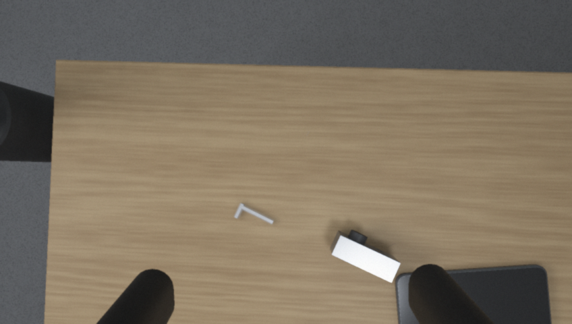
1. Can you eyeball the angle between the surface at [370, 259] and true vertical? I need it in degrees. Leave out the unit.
90
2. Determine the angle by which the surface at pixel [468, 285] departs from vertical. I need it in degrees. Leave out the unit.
90
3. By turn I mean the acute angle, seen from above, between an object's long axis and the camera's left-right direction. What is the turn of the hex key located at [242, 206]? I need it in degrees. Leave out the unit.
26
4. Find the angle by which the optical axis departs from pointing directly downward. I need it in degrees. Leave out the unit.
3
